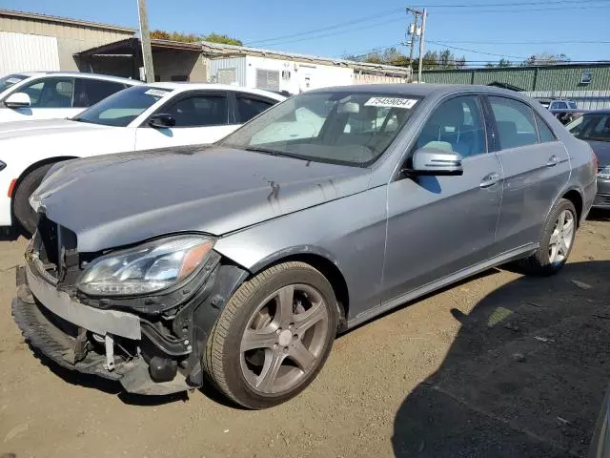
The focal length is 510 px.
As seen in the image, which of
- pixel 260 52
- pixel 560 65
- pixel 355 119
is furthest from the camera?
pixel 560 65

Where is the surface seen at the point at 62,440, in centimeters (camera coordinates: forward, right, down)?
(239, -115, 100)

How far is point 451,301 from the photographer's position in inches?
163

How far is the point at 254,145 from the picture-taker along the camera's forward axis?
368 cm

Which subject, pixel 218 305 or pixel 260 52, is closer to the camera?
pixel 218 305

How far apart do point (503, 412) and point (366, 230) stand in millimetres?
1207

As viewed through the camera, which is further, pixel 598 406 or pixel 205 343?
pixel 598 406

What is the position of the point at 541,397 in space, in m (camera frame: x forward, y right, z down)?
(2.84, 1.33, 0.94)

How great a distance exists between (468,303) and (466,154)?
1.25 metres

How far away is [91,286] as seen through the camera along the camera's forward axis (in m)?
2.22

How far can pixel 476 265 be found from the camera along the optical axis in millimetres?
3781

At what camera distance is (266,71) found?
2208cm

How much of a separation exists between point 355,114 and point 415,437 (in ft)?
6.94

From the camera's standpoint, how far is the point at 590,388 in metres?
2.93

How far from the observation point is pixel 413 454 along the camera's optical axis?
236 centimetres

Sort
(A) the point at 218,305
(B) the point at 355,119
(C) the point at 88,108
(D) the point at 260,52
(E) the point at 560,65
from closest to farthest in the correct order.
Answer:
(A) the point at 218,305, (B) the point at 355,119, (C) the point at 88,108, (D) the point at 260,52, (E) the point at 560,65

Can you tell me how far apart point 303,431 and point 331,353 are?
2.55 feet

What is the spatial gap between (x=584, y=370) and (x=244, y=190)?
93.1 inches

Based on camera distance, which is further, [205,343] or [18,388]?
[18,388]

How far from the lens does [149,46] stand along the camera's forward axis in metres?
14.8

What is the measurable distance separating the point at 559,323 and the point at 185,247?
295 cm

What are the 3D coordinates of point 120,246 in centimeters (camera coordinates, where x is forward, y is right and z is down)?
(224, -81, 8)

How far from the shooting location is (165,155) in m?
3.43
